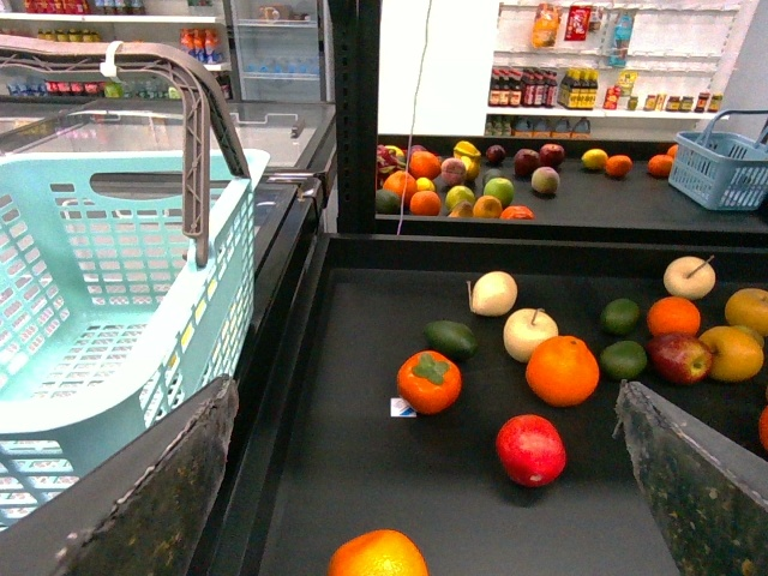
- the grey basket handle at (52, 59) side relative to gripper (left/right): Left
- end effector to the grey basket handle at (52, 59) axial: 24.2 cm
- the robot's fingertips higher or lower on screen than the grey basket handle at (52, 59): Lower
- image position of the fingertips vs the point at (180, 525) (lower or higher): Higher
